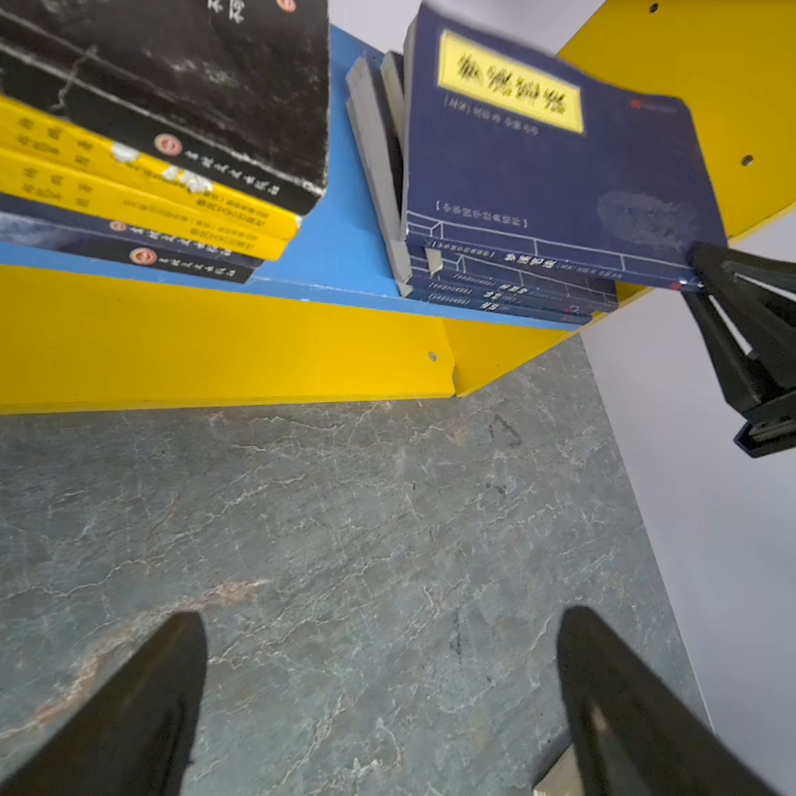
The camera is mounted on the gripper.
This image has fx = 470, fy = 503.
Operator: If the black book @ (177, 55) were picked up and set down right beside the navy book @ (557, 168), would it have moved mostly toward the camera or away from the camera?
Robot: Away from the camera.
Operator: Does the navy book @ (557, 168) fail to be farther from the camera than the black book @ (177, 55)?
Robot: No.
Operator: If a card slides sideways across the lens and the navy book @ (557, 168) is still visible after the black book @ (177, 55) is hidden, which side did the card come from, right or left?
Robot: Left.
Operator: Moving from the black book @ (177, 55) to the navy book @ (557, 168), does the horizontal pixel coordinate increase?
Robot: Yes.
